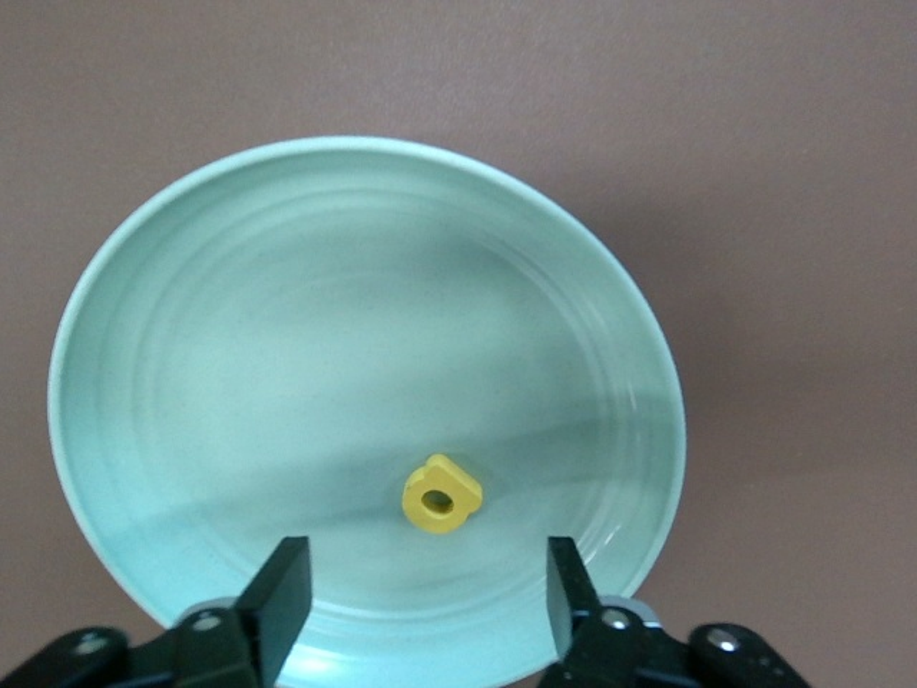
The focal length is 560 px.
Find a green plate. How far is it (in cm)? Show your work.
Location: (215, 359)
Opposite edges: (49, 412), (684, 412)
Apparent span = 684 − 49 = 635 px
True span ≈ 19.2 cm
Depth = focal length × true span / apparent span = 560 × 19.2 / 635 = 16.9 cm
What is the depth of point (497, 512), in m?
0.20
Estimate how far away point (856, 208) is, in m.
0.17
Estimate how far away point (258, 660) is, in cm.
11.8
